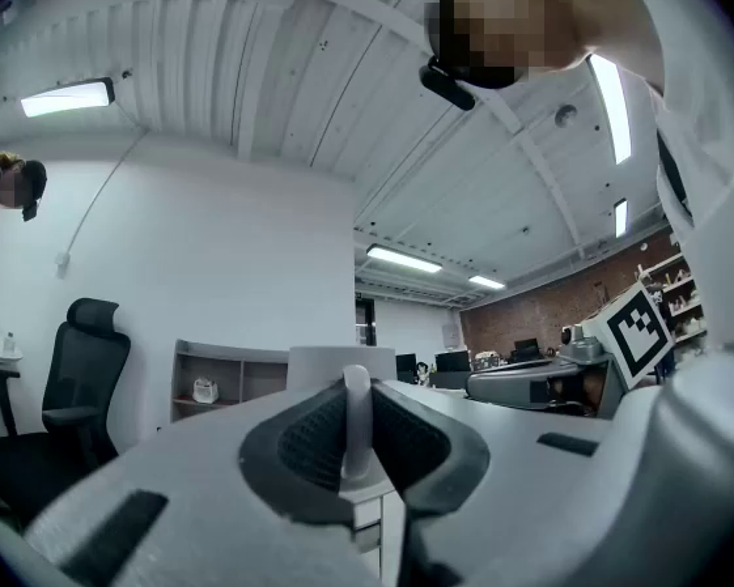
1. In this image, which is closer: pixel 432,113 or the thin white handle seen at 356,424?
thin white handle seen at 356,424
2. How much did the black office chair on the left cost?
Can't tell from the photo.
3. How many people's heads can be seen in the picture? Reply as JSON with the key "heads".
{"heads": 2}
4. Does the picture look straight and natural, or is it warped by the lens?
Warped, like a fisheye view.
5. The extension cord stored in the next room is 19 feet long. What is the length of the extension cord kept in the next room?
The extension cord is 19 feet long.
